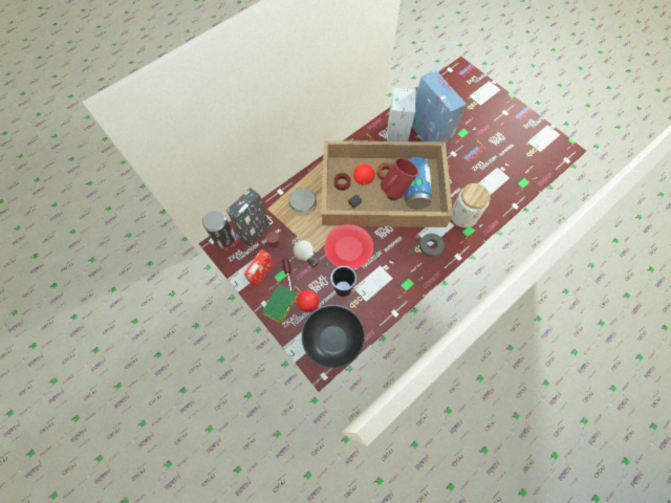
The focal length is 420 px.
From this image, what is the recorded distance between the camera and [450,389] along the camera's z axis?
1765 mm

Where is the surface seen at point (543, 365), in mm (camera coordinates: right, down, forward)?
(884, 483, 1802)

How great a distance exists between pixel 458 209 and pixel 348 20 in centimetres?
83.2

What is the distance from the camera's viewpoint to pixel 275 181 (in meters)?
1.994

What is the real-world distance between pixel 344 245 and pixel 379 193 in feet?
0.696

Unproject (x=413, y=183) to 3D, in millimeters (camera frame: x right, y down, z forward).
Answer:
(232, -201, 1261)

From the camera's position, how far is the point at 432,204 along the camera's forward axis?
1.322m

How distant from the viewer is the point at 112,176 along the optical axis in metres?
2.172

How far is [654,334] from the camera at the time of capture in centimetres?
185.2

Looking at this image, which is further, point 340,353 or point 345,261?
point 345,261

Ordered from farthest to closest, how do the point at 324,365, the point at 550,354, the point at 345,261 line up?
the point at 550,354, the point at 345,261, the point at 324,365

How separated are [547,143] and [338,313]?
0.918 m

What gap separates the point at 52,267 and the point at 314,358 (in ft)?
5.077

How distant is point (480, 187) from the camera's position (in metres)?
1.204

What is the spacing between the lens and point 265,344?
183.8cm

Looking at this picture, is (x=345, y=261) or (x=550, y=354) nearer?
(x=345, y=261)

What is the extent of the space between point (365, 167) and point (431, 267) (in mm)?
363

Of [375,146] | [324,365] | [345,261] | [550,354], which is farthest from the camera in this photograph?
[550,354]

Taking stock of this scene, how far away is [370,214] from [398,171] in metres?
0.145

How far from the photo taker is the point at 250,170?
178.8 cm

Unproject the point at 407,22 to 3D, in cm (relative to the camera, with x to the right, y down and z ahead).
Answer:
(44.0, -140.4, 260.2)

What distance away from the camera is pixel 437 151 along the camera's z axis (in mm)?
1351
